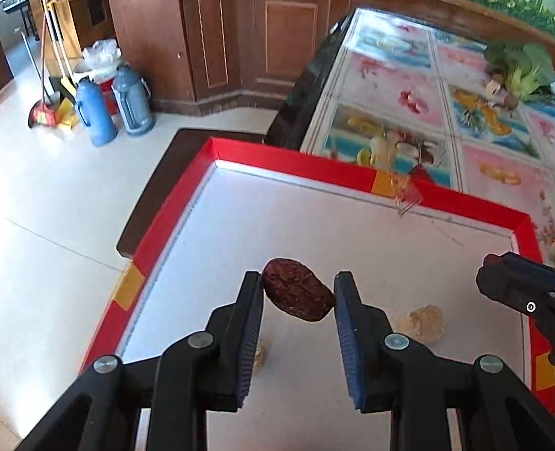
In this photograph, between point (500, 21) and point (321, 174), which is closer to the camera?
point (321, 174)

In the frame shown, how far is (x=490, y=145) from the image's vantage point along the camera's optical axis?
28.3 cm

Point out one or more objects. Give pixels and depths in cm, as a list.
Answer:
- dried date (297,296): 11.4 cm
- red-rimmed tray (403,183): 19.7 cm

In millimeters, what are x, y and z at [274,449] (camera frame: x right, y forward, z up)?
(-3, 128, -111)

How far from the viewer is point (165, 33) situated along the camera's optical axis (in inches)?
43.47

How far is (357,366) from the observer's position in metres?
0.07

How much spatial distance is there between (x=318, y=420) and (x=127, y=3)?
1.50 m

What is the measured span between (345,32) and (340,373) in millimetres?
473

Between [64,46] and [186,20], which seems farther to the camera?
[64,46]

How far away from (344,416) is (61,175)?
5.174ft

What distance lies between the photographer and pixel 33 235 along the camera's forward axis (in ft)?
3.46

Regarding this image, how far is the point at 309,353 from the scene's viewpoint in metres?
0.16

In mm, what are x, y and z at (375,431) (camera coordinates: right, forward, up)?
(48, 131, -106)

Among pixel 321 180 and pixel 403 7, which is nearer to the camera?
pixel 321 180

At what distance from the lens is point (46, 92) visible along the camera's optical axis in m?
1.47

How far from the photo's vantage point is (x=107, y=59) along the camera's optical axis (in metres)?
1.25

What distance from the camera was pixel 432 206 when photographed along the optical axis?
20.8 centimetres

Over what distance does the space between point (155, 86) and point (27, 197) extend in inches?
33.30
